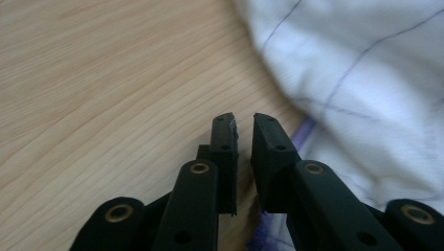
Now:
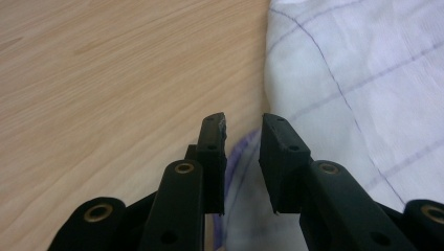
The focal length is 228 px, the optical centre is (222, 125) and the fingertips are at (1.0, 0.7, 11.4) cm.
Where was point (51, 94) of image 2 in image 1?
[35, 54]
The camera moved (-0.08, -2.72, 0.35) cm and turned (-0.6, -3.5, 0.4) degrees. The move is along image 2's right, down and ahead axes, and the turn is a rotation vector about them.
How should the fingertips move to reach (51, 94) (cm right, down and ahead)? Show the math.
Same point in image 1: (35, 54)
Lens distortion: small
Corrected for the turn = (35, 54) rotated by (0.6, 3.5, -0.4) degrees = (56, 56)
Shift in y = 56 - 94 = -38 px
Pixels from centre = 56 - 125 = -69 px
Depth = (focal length * move down - pixels from centre * move ahead) / shift = (228 * (-2.72) - (-69) * 0.35) / (-38) = (-620.16 - (-24.15)) / (-38) = -596.01 / (-38) = 15.7 cm
Right of the camera = (x - centre x) * depth / focal length = (51 - 222) * 15.7 / 228 = -11.8 cm
Down from the camera = (y - centre y) * depth / focal length = (94 - 125) * 15.7 / 228 = -2.1 cm
From the fingertips = (right, down, depth) - fingertips = (-11.8, -2.1, 15.7) - (1.0, 0.7, 11.4) = (-12.8, -2.8, 4.3) cm
Would the fingertips close on that exact spot? no
